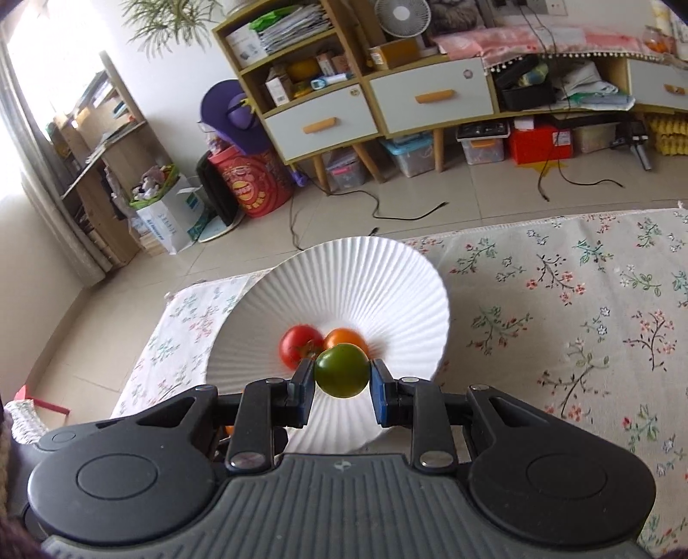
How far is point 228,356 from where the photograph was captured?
0.878 feet

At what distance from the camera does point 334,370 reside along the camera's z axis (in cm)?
13.6

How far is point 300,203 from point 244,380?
1.082 metres

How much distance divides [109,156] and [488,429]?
1779 mm

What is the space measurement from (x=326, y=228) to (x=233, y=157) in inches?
19.60

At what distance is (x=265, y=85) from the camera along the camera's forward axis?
3.087 feet

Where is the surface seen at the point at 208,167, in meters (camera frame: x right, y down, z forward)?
(-0.545, -0.509, 1.163)

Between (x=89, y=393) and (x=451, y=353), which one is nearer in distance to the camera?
(x=451, y=353)

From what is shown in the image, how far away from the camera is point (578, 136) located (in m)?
0.756

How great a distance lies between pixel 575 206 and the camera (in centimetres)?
68.1

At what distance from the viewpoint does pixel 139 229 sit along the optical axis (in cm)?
148.0

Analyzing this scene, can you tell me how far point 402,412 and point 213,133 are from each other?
136.1 cm

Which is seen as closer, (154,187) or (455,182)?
(455,182)

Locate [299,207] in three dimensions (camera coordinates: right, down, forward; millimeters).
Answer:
(-163, -331, 1225)

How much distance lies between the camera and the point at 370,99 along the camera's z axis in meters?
0.858

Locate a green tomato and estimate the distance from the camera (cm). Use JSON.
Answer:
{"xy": [342, 370], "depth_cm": 13.6}

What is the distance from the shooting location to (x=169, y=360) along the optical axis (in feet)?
1.168

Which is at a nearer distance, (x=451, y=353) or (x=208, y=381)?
(x=451, y=353)
